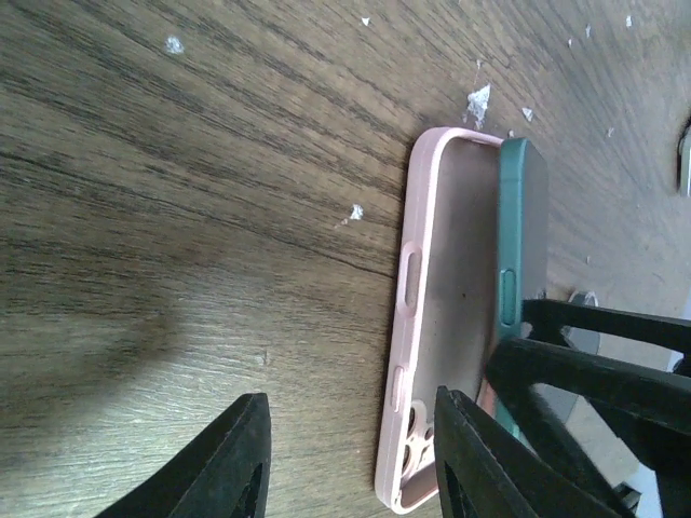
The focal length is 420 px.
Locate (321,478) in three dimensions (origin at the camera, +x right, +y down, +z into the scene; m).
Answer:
(-0.010, 0.077, 0.150)

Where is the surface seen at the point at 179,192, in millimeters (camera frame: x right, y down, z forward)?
(-40, -16, 98)

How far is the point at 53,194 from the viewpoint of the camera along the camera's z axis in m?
0.082

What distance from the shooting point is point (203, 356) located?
11.0 centimetres

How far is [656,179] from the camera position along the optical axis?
14.64 inches

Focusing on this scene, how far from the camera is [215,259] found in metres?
0.107

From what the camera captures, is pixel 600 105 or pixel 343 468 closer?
pixel 343 468

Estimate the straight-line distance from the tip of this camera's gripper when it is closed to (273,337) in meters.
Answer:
0.039

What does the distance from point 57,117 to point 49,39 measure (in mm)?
14

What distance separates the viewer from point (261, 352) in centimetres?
12.3

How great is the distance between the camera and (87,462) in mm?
96

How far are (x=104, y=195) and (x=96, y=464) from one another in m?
0.062

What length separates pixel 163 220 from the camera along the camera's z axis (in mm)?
97

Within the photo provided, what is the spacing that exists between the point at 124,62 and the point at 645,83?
0.352 metres

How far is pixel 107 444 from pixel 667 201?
497 millimetres

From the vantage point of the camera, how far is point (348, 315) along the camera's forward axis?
14.3 cm

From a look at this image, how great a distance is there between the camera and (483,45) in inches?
6.53

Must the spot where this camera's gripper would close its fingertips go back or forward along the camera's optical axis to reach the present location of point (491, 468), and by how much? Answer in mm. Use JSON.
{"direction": "back", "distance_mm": 35}

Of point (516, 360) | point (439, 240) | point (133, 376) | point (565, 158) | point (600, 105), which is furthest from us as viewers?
point (600, 105)

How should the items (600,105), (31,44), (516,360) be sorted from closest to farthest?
(31,44), (516,360), (600,105)

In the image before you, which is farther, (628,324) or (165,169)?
(628,324)

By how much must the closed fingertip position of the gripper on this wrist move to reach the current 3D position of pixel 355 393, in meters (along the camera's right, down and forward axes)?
(0.002, 0.013, 0.059)

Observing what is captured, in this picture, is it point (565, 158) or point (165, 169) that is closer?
point (165, 169)

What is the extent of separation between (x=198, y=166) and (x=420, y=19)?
0.304 ft

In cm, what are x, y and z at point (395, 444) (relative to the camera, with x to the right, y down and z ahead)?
(1.7, 6.8, 15.7)

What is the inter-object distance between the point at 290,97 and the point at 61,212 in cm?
6.2

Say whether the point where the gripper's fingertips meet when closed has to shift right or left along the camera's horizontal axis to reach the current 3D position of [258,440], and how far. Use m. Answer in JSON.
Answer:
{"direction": "left", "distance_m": 0.019}
